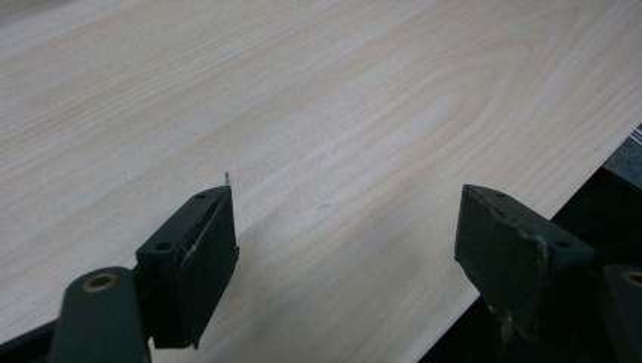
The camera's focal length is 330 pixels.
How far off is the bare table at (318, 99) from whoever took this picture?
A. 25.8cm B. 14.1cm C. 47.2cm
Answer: B. 14.1cm
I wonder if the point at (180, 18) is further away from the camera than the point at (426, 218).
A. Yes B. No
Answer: A. Yes
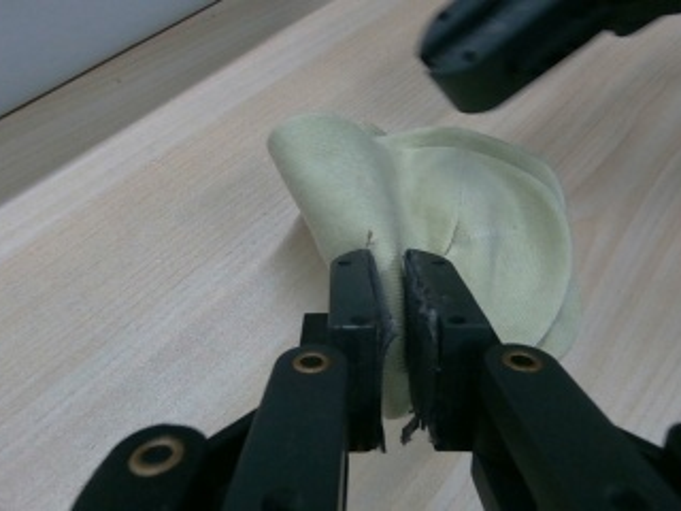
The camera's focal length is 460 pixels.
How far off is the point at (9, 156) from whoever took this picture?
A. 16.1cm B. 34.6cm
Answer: A. 16.1cm
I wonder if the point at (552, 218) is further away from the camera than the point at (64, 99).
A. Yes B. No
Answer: B. No
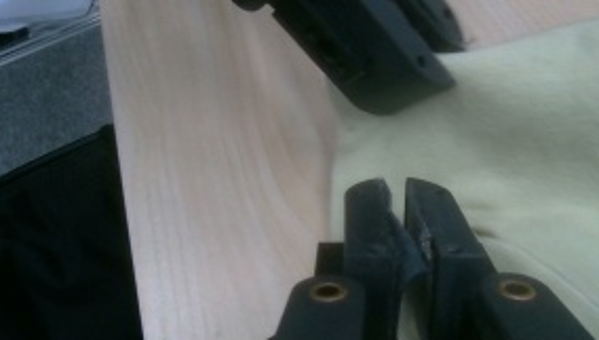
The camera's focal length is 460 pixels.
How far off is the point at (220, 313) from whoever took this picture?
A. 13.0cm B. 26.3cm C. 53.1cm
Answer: A. 13.0cm
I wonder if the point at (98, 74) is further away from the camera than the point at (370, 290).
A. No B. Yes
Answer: B. Yes
